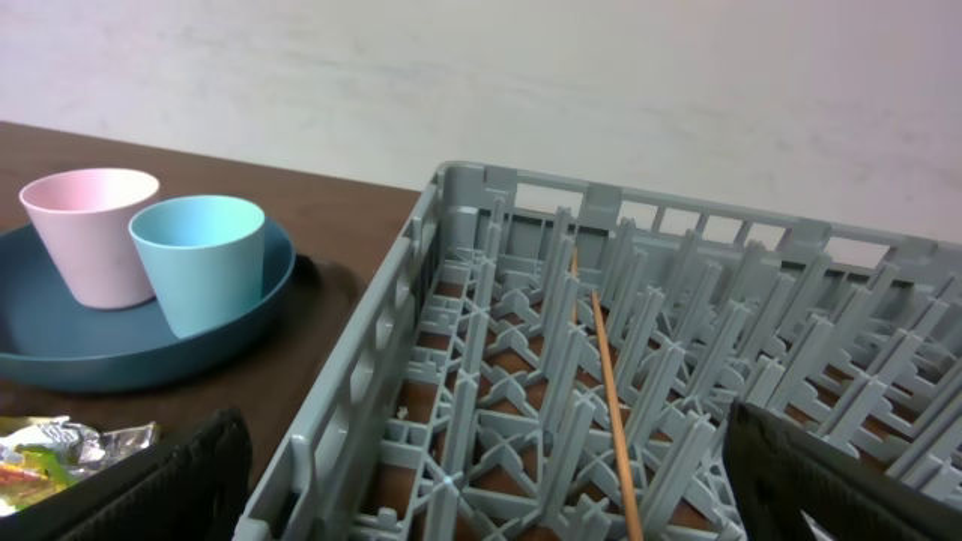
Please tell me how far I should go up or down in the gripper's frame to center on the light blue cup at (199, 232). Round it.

Down: 0.05m

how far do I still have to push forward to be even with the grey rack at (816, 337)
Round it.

Approximately 0.20m

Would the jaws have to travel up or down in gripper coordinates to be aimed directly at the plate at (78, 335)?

Down

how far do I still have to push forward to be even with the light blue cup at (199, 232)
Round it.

Approximately 0.24m

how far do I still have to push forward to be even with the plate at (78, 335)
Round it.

Approximately 0.20m

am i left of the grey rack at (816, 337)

Yes

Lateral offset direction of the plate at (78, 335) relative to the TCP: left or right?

Left

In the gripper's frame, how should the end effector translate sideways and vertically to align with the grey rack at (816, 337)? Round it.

Right: 0.22m, down: 0.10m

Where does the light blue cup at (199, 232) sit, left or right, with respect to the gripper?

Left

